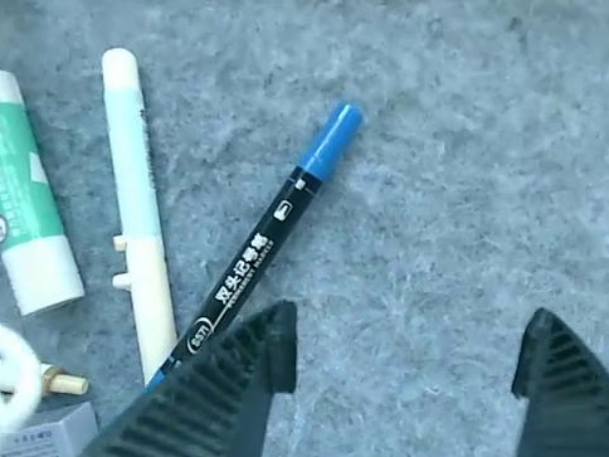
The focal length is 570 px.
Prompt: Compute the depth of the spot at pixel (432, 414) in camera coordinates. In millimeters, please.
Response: 178 mm.

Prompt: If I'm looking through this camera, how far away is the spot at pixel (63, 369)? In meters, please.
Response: 0.203 m.

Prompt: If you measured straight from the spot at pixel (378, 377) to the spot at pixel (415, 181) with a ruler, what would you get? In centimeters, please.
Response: 6.3 cm.

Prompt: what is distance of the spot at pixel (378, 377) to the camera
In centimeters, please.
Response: 18.1 cm.

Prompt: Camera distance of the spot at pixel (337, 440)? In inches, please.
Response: 7.3 in.

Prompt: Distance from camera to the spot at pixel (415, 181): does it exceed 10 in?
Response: No.

